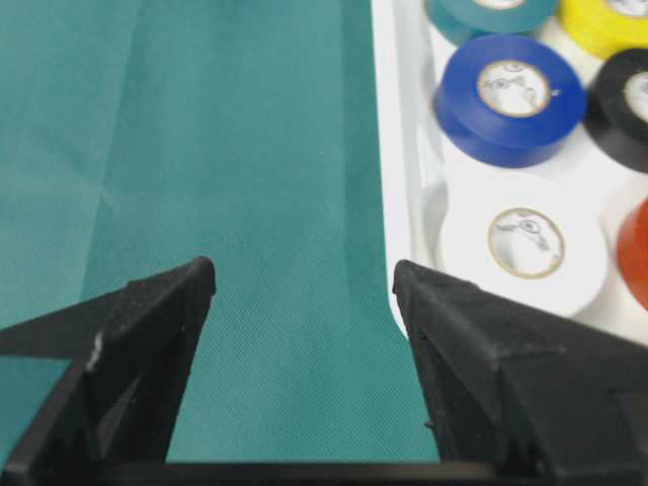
Question: Would a 6in slot accommodate the blue roll near (509, 100) widthwise?
Answer: yes

Question: How far away from the viewer does the white roll near (518, 237) sit? In inches, please.
Answer: 12.8in

